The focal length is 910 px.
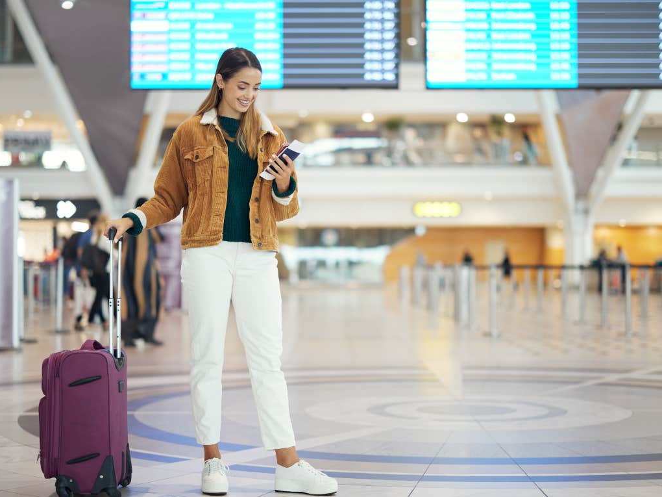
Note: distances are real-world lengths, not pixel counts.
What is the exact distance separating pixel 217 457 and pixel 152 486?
0.29 m

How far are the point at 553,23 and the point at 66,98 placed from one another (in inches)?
560

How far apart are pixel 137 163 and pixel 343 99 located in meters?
9.71

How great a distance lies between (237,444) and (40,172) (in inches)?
1160

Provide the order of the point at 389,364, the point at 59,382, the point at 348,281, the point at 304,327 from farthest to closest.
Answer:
the point at 348,281 > the point at 304,327 > the point at 389,364 > the point at 59,382

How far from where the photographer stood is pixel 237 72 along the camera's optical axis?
3554 millimetres

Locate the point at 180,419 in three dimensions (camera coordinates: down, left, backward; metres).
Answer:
(0.99, 0.88, -5.30)

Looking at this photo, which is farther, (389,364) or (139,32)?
(139,32)

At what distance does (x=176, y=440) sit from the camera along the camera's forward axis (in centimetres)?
465

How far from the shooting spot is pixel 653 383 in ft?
22.8

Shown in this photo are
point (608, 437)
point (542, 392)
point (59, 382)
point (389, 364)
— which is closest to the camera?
point (59, 382)

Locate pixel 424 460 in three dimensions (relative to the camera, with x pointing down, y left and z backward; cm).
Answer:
(94, -41, -406)

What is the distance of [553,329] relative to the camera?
13305mm

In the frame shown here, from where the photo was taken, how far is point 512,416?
5.36 meters

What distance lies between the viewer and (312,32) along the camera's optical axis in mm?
10288

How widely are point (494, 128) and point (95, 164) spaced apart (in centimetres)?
1742

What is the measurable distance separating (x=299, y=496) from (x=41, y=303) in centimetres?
2076

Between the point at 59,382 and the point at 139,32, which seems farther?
the point at 139,32

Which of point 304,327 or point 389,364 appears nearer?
point 389,364

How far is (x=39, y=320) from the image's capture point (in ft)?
52.2

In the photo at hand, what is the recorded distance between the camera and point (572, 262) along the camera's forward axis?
32.4 metres

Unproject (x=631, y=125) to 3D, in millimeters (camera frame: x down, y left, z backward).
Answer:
(-3634, -8844, -26923)

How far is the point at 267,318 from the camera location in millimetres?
3559
